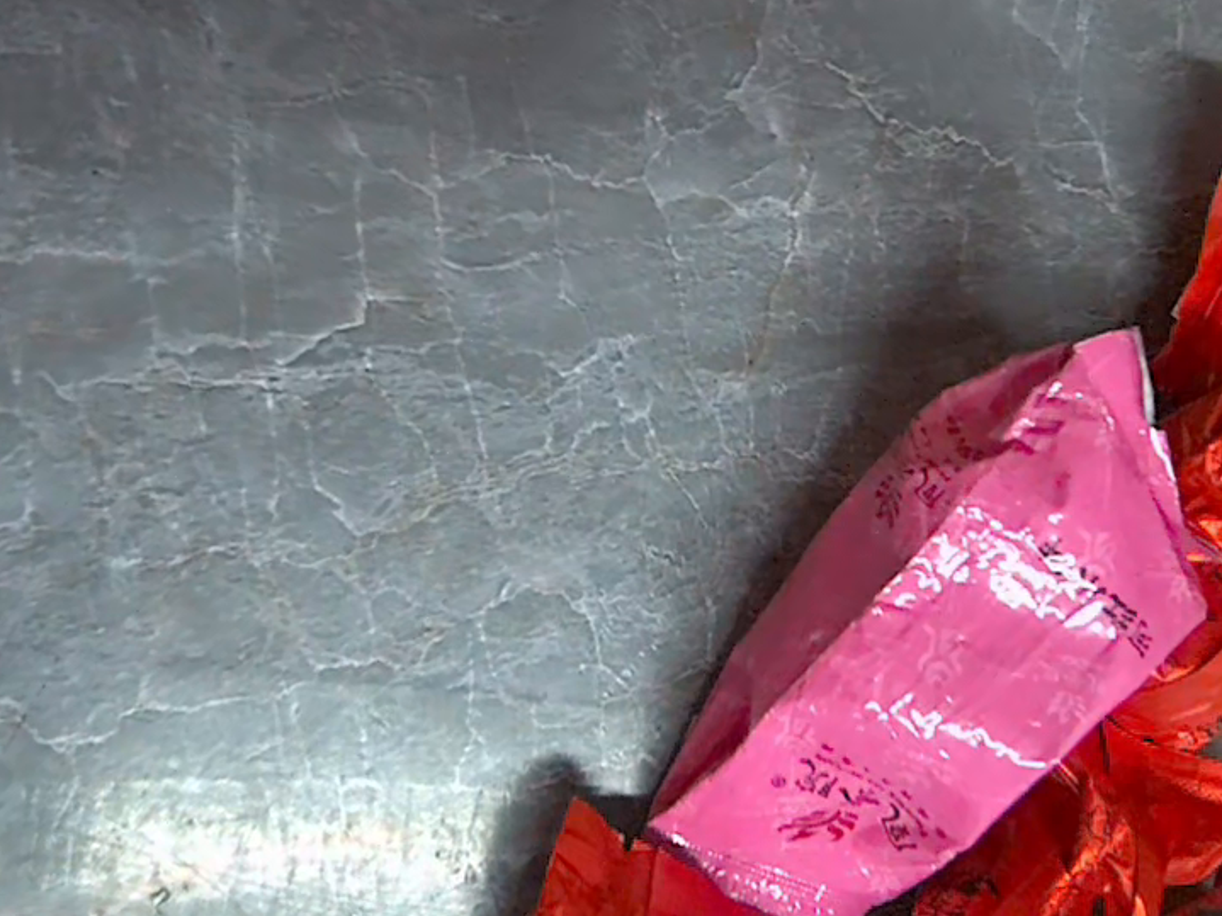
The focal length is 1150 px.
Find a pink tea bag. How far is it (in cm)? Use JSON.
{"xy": [984, 604], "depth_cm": 19.7}
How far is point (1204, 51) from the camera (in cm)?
25.3
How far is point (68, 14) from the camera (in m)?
0.196
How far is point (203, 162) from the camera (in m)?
0.203
